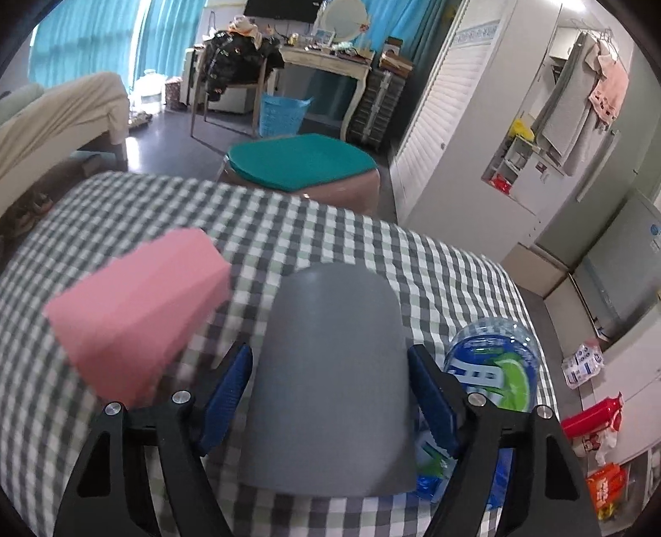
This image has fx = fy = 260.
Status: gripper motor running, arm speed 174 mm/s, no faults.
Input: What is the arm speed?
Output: 174 mm/s
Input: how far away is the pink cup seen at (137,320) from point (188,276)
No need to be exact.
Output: Approx. 3 cm
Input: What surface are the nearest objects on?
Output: They are on a black and white checkered cloth.
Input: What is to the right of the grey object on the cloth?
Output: A clear plastic bottle with a blue and green label is to its right.
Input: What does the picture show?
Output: A black gripper with blue pads is around a grey cup-like object on a checkered cloth, with a pink object, a plastic bottle and a room behind.
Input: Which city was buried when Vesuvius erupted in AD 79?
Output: Pompeii was buried by the eruption, along with nearby towns such as Herculaneum.
